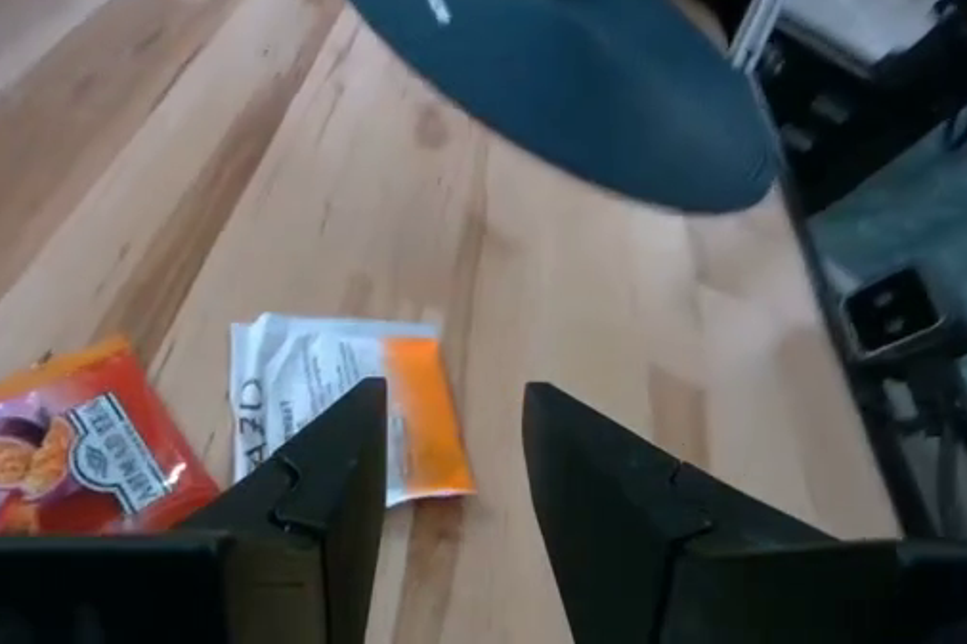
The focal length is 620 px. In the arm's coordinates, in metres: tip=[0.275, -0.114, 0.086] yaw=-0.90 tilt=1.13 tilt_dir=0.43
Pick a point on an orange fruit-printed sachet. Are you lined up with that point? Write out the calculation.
Orange fruit-printed sachet: at (52, 453)
Going straight down, the gripper lands at: (305, 571)
Offset right in the picture ≈ -0.071 m
Offset up in the picture ≈ 0.018 m
Picture right, in the arm's axes = (cos(yaw), sin(yaw)) = (cos(-0.90), sin(-0.90)) = (0.622, -0.783)
Picture up, in the arm's axes = (-sin(yaw), cos(yaw)) = (0.783, 0.622)
Move = offset right × picture right + offset up × picture up = -0.071 × (0.622, -0.783) + 0.018 × (0.783, 0.622) = (-0.030, 0.067) m
Target = tip + move = (0.275, -0.114) + (-0.030, 0.067) = (0.245, -0.047) m
Distance to move = √((-0.030)² + 0.067²) = 0.073 m
Lined up (within 0.02 m)? 0.073 ≥ 0.02, so no
